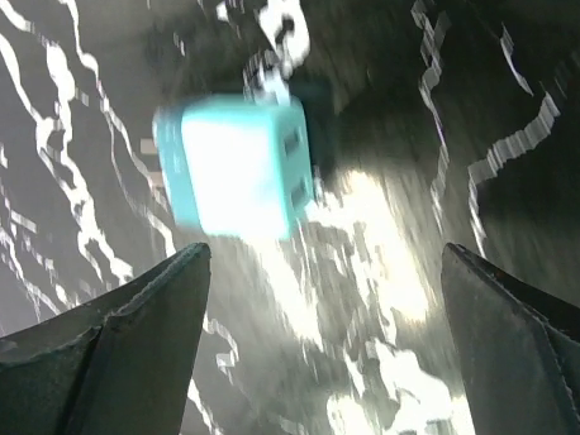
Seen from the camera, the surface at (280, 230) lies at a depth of 161 millimeters.
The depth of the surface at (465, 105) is 141 millimeters.
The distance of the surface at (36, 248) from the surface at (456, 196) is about 223 millimeters.
